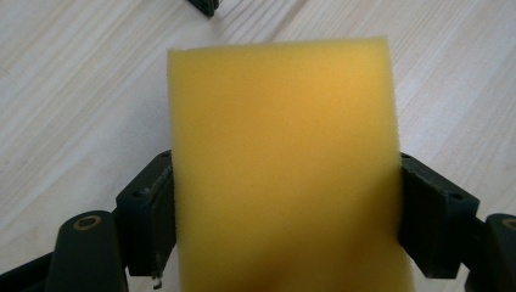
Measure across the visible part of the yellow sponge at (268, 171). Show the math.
Real span ~ 7.0 cm
Edges: (175, 177), (398, 164)
Span in the image = sqrt((398 - 175)**2 + (177 - 164)**2) = 223 px
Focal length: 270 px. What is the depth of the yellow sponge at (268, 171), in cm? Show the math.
Distance from the camera = focal length * real span / span in the image = 270 * 7.0 / 223 = 8.5 cm
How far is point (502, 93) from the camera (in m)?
0.154
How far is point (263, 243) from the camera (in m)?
0.078
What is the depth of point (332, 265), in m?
0.079
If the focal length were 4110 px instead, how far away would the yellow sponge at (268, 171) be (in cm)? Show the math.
Distance from the camera = focal length * real span / span in the image = 4110 * 7.0 / 223 = 129.0 cm
